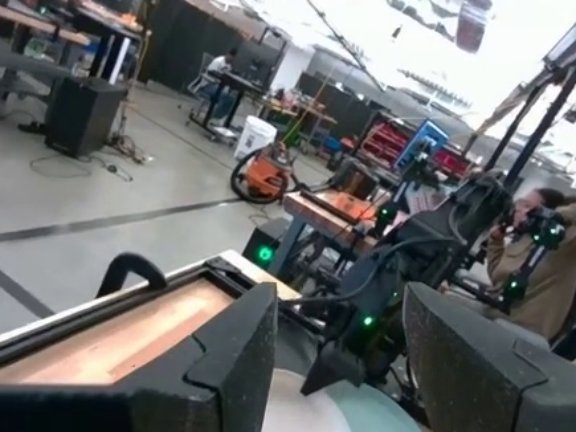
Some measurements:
How far is the person @ (570, 270) from where the picture was taken? I need it in feet. Roughly is fine. Digits only. 6
From the point at (162, 130), how far is the person @ (570, 270)? I need it in feet. Roughly is fine. Digits only. 16
Which sits closer to the camera, the point at (82, 171) or the point at (408, 97), in this frame? point at (82, 171)
Say the depth of the point at (270, 45). I need it in feet. Roughly is fine. Digits only. 18
Of the point at (322, 378) and the point at (162, 130), which lies nearer to the camera? point at (322, 378)
what is distance of the point at (262, 129) to the camera
I need it in feet. Roughly is fine. Digits only. 17
How much distance separates the camera from the point at (318, 12)? I need it in feet. Roughly is fine. Digits only. 18
